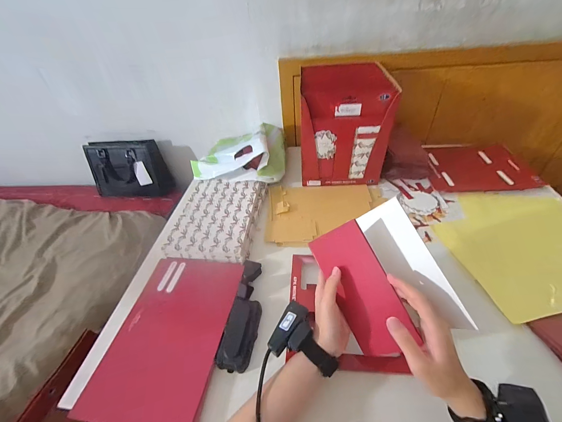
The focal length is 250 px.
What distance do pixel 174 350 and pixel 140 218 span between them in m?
0.49

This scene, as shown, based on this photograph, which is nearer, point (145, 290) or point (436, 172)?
point (145, 290)

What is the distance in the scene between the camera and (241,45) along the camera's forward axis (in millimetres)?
724

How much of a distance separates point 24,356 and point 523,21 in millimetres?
1364

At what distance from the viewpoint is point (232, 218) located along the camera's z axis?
567 millimetres

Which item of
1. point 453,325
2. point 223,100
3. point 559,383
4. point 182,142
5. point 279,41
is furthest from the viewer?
point 182,142

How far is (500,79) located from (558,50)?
12.0cm

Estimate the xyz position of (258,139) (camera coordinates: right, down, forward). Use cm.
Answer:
(-5.6, -17.7, 61.5)

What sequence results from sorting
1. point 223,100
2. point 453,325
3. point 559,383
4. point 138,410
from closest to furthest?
point 453,325 < point 559,383 < point 138,410 < point 223,100

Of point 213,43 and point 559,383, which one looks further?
point 213,43

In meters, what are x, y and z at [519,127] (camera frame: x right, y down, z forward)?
(0.745, -0.260, 0.769)

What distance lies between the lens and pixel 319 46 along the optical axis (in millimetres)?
678

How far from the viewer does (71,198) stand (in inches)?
37.71

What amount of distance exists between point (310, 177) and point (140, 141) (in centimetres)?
63.9

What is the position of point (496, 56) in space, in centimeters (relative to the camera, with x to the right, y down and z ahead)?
(57.2, -40.8, 65.4)

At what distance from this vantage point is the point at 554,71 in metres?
0.64

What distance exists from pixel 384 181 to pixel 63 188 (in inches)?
45.61

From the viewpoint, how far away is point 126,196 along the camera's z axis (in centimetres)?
95.7

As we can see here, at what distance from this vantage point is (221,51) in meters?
0.75

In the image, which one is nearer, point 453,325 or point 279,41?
point 453,325

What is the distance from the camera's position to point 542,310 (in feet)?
1.25

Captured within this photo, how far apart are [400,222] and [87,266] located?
777mm

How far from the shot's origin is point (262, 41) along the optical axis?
70.1 cm
